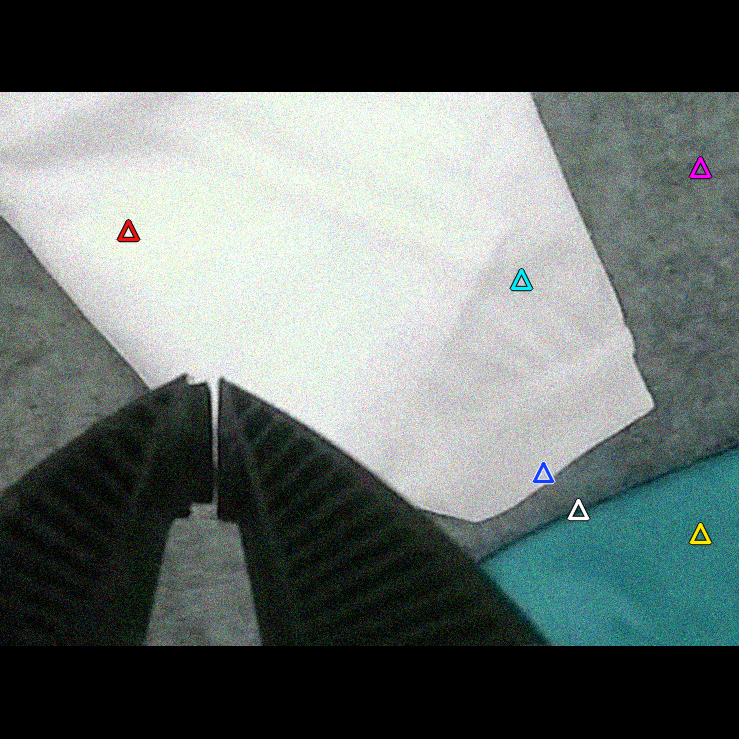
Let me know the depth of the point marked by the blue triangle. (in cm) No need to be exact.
27
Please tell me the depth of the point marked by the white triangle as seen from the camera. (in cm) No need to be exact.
28
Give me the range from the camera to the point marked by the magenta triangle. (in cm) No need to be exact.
25
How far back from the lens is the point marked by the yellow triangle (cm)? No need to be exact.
28
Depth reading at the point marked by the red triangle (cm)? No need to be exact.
22
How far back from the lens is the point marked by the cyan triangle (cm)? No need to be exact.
25
